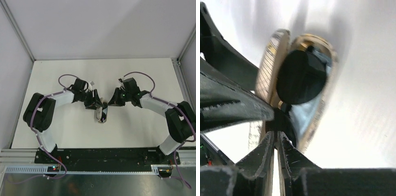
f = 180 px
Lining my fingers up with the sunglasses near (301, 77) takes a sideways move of 25 mm right.
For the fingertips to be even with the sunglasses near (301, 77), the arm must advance 61 mm.
